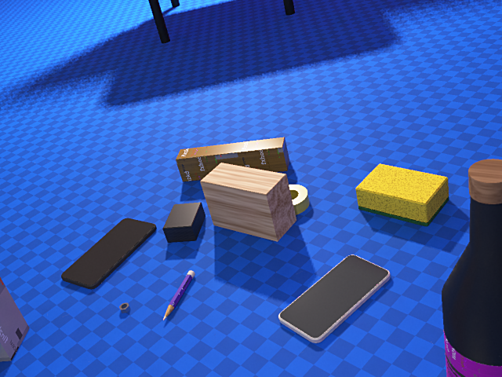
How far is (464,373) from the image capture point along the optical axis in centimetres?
48.3

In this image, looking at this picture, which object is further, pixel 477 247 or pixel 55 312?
pixel 55 312

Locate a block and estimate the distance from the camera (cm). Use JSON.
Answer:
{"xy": [249, 200], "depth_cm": 87.5}

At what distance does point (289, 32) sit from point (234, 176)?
2.804ft

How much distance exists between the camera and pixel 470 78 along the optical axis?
3.916 feet

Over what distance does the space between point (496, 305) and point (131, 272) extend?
0.591 metres

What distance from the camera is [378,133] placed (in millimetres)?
1090

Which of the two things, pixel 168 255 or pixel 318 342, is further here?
pixel 168 255

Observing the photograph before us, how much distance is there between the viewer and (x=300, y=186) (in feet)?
3.171

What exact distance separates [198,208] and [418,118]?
0.443 m

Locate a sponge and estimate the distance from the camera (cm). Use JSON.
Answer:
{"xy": [403, 194], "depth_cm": 85.4}

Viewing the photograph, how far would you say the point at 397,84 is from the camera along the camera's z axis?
4.070 feet

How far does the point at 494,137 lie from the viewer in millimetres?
999

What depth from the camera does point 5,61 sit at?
6.644 ft

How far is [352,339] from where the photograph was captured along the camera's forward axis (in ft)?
2.320

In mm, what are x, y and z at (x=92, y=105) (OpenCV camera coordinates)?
(-393, -206, 1513)

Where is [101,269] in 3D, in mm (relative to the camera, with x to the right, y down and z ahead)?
(-225, 121, 917)

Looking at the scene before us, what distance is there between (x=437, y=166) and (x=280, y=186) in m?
0.270

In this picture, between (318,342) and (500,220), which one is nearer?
(500,220)
